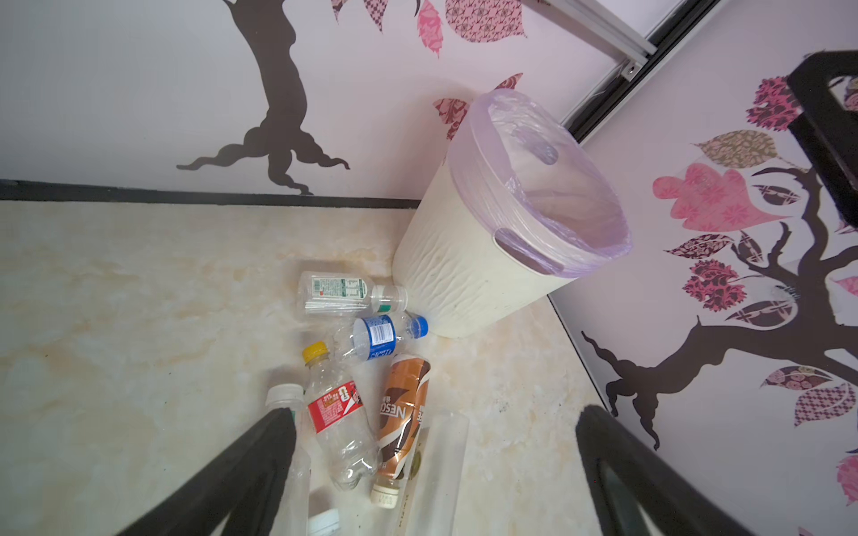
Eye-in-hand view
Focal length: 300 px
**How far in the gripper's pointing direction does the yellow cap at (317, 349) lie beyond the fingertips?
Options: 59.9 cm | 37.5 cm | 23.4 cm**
23.4 cm

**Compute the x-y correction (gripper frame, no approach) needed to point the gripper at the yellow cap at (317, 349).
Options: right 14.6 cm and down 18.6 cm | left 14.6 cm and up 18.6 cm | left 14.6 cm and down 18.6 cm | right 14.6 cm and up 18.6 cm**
left 14.6 cm and down 18.6 cm

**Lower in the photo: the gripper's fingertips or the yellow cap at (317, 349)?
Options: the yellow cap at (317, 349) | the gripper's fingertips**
the gripper's fingertips

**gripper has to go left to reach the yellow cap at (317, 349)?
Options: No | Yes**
Yes

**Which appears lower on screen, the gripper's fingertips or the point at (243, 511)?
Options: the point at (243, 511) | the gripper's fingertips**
the point at (243, 511)

